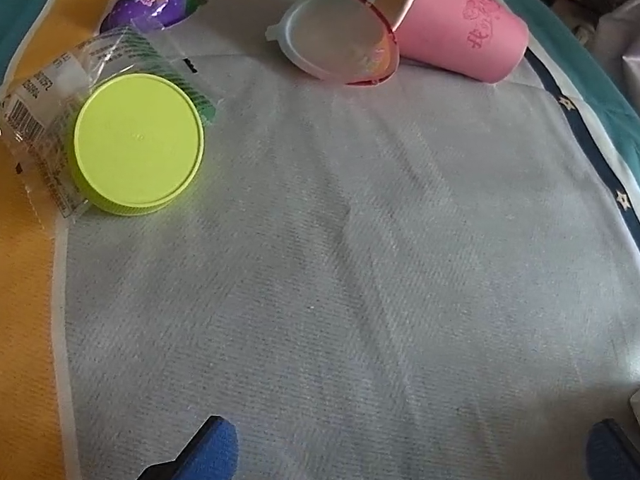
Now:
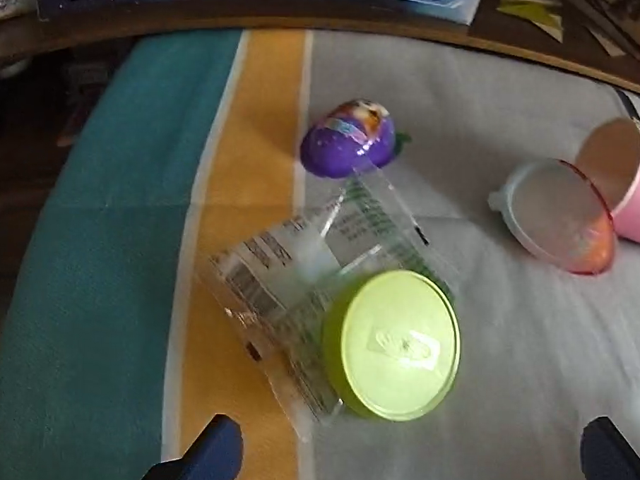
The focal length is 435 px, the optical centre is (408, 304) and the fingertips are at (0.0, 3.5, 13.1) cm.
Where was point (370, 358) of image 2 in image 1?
[104, 151]
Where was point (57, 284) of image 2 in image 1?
out of view
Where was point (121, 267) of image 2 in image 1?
out of view
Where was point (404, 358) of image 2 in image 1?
[140, 150]
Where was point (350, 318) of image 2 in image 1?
[84, 116]
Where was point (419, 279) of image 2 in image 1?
[159, 81]
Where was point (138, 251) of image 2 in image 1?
out of view
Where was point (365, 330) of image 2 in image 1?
[100, 126]
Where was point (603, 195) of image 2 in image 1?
[385, 14]
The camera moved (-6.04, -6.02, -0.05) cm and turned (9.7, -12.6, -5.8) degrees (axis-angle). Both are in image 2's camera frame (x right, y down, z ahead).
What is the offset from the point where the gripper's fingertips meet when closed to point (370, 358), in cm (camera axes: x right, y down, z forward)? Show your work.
In image 1: (104, 151)
Lens distortion: too large to triangulate
Depth by eye ≈ 14.6 cm
Right of the camera = (x - centre x) · depth / focal length = (370 - 408) · 14.6 / 435 = -1.3 cm
Down from the camera = (y - centre y) · depth / focal length = (358 - 304) · 14.6 / 435 = 1.8 cm
From the fingertips = (right, down, depth) - fingertips = (-1.3, 1.8, 14.6) - (0.0, 3.5, 13.1) = (-1.3, -1.7, 1.5) cm
Would the fingertips close on that exact spot? no
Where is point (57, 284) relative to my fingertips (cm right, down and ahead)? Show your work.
In image 1: out of view, so can't triangulate
Depth by eye ≈ 15.1 cm
Right of the camera ≈ -16.0 cm
Down from the camera ≈ -0.9 cm
From the fingertips = (right, down, depth) - fingertips = (-16.0, -0.9, 15.1) - (0.0, 3.5, 13.1) = (-16.0, -4.4, 2.0) cm
Would the fingertips close on that exact spot? no
